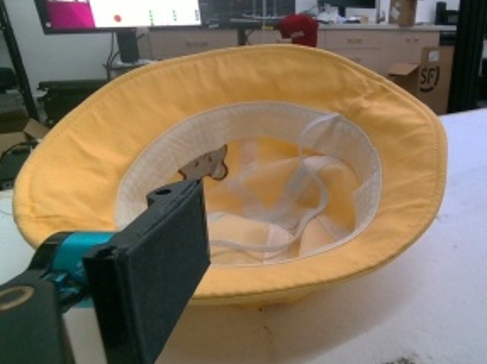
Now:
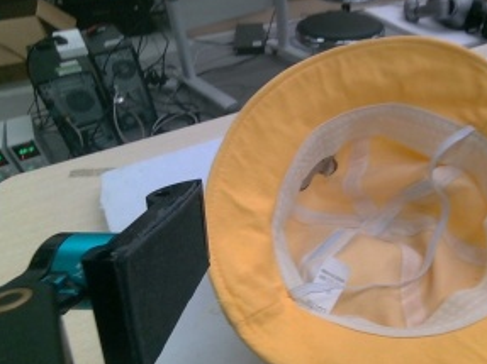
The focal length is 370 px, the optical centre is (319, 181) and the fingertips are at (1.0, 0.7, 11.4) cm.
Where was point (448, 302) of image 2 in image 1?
[302, 254]
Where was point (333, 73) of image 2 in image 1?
[210, 70]
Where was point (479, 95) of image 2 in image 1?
[343, 88]
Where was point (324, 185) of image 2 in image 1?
[215, 188]
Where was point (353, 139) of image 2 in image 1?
[239, 140]
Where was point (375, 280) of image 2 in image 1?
[232, 244]
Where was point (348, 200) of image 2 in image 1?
[238, 203]
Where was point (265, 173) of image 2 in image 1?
[125, 136]
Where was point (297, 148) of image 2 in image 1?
[168, 127]
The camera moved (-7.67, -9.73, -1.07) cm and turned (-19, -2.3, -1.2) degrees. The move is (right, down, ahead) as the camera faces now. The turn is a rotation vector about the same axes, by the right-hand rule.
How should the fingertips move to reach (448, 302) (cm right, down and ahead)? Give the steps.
Match in image 1: (302, 254)
Lens distortion: small
Without the rotation = (302, 254) rotated by (19, 2.3, 1.2) degrees = (317, 130)
Parallax in y = 130 - 302 = -172 px
Pixels from centre = 130 - 181 = -51 px
Depth = (focal length * move down - pixels from centre * move ahead) / parallax = (370 * (-9.73) - (-51) * (-1.07)) / (-172) = (-3600.1 - 54.57) / (-172) = -3654.67 / (-172) = 21.2 cm
Right of the camera = (x - centre x) * depth / focal length = (448 - 319) * 21.2 / 370 = 7.4 cm
Down from the camera = (y - centre y) * depth / focal length = (302 - 181) * 21.2 / 370 = 6.9 cm
Offset = (right, down, depth) - fingertips = (7.4, 6.9, 21.2) - (1.0, 0.7, 11.4) = (6.4, 6.2, 9.8) cm
Would the fingertips close on that exact spot? no
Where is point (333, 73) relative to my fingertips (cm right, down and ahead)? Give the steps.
Match in image 1: (210, 70)
Lens distortion: small
Without the rotation = (210, 70) rotated by (19, 2.3, 1.2) degrees = (212, -85)
Parallax in y = -85 - 73 = -158 px
Pixels from centre = -85 - 181 = -266 px
Depth = (focal length * move down - pixels from centre * move ahead) / parallax = (370 * (-9.73) - (-266) * (-1.07)) / (-158) = (-3600.1 - 284.62) / (-158) = -3884.72 / (-158) = 24.6 cm
Right of the camera = (x - centre x) * depth / focal length = (333 - 319) * 24.6 / 370 = 0.9 cm
Down from the camera = (y - centre y) * depth / focal length = (73 - 181) * 24.6 / 370 = -7.2 cm
Offset = (right, down, depth) - fingertips = (0.9, -7.2, 24.6) - (1.0, 0.7, 11.4) = (-0.1, -7.9, 13.2) cm
Would the fingertips close on that exact spot? no
